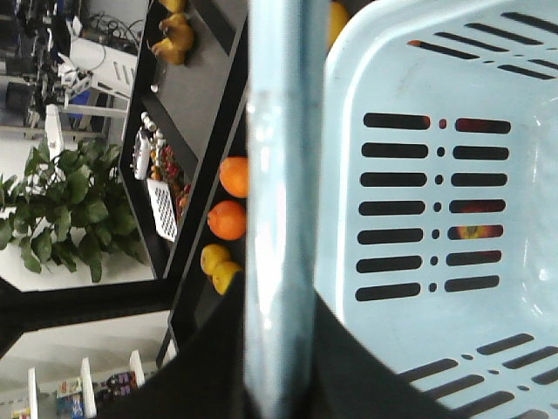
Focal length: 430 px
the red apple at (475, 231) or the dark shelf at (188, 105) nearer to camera The red apple, I think.
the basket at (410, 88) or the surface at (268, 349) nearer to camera The surface at (268, 349), I think.
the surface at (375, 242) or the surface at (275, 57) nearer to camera The surface at (275, 57), I think.
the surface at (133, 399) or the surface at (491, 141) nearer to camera The surface at (133, 399), I think.
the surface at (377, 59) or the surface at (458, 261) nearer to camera The surface at (377, 59), I think.
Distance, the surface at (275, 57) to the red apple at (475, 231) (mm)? roughly 251 millimeters
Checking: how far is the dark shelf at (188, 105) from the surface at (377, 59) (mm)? Looks like 1215 millimeters.
